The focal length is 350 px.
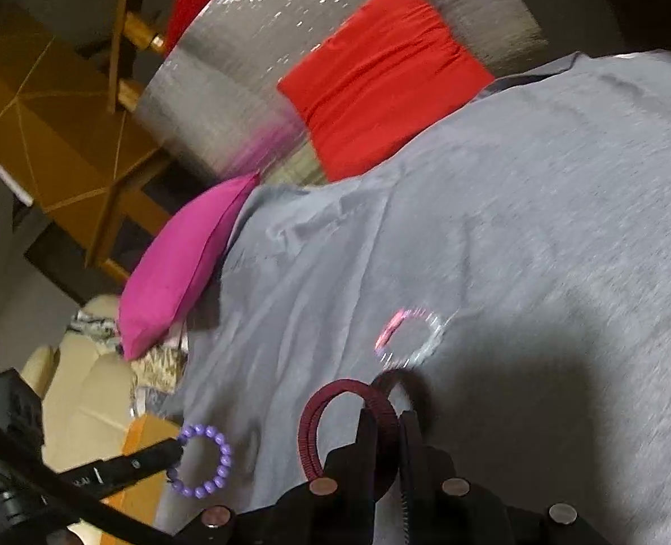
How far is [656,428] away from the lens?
0.077 metres

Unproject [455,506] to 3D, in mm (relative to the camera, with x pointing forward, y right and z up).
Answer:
(62, 26, -53)

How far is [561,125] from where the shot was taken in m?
0.248

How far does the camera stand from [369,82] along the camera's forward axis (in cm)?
63.4

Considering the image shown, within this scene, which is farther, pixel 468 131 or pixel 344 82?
pixel 344 82

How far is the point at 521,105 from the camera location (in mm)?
338

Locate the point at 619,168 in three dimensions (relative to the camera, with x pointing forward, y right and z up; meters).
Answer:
(0.168, 0.184, 0.081)

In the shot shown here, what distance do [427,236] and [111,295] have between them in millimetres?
1259

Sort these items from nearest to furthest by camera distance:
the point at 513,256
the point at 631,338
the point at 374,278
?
the point at 631,338 < the point at 513,256 < the point at 374,278

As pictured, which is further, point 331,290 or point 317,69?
point 317,69

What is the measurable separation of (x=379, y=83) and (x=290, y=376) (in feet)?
1.919

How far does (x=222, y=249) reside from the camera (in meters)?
0.640

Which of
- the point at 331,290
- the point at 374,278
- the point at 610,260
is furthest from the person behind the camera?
the point at 331,290

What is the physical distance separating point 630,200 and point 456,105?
0.471 meters

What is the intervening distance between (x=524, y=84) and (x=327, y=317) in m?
0.434

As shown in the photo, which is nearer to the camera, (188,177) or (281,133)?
(281,133)

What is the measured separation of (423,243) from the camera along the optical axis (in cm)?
28.3

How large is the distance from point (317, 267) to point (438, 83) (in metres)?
0.423

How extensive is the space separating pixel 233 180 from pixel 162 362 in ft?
1.429

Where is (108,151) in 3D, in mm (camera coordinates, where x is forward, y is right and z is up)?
(884, -726, 409)

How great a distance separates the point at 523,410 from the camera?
0.128 meters

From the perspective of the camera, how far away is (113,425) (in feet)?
2.309

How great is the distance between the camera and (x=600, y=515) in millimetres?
73
